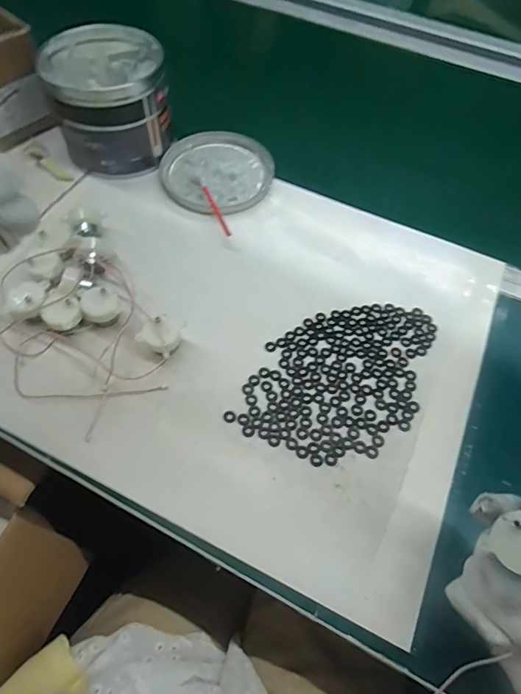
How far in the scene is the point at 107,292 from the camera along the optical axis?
38.1cm

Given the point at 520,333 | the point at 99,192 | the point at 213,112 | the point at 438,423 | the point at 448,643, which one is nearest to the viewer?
the point at 448,643

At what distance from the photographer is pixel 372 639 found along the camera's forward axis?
0.28m

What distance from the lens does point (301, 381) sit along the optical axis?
375 mm

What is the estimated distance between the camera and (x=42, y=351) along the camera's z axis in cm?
37.6

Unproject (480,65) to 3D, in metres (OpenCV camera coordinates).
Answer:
(0.401, -0.514, 0.779)

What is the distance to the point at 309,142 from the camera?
1260 millimetres

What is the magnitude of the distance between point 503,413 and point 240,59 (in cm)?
114.6

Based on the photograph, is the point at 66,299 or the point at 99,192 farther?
the point at 99,192

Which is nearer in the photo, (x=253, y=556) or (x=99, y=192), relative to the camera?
(x=253, y=556)

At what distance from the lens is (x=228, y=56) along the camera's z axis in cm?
111.4

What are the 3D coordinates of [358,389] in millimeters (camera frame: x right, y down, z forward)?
(86, 37, 372)

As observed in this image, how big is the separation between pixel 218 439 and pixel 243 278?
6.59 inches

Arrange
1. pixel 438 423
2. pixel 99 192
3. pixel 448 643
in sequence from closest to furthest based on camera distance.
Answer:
pixel 448 643
pixel 438 423
pixel 99 192

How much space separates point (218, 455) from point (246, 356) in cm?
9.2

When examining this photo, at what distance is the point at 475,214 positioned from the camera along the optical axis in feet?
2.99

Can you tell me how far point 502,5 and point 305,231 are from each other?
956 mm

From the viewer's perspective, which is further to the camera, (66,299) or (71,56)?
(71,56)

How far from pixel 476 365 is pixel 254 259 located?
9.27 inches

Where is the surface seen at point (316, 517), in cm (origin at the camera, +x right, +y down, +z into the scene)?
(4.2, 12.7, 31.7)

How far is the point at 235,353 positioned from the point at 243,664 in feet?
0.90

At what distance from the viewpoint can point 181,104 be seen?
117.0 cm

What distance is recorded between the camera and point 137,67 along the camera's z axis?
0.50 m
